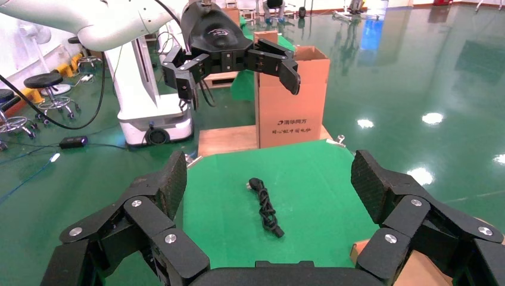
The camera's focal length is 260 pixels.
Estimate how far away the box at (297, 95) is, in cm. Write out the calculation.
Physical span: about 40.3 cm
Opposite edges: (255, 97), (325, 95)
Apparent span = sqrt((325 - 255)^2 + (97 - 95)^2) = 70 px
Distance = focal length * physical span / apparent span = 260 * 40.3 / 70 = 149.7 cm
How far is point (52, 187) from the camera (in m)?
1.899
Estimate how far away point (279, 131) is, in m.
1.616
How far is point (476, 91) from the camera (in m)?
2.739
